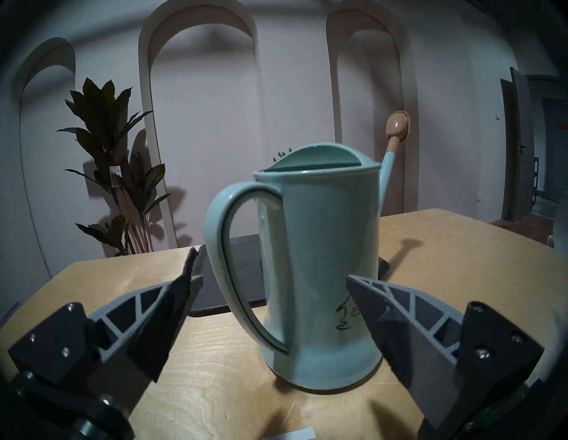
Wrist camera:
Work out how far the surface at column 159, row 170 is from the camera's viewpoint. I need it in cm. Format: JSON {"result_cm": 129.3}
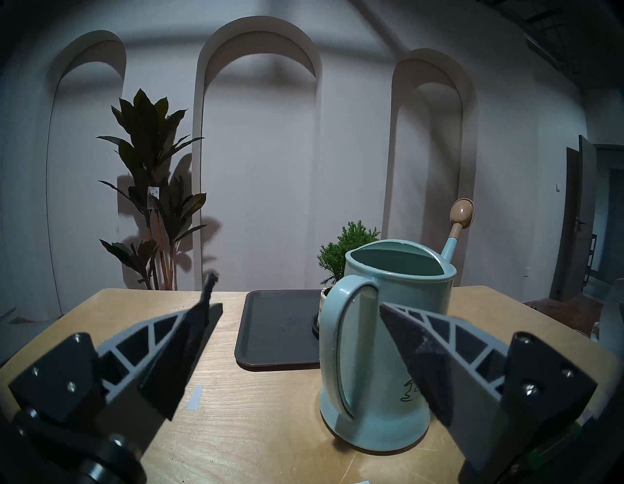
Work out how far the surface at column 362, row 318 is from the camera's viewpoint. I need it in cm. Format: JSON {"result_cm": 22.2}
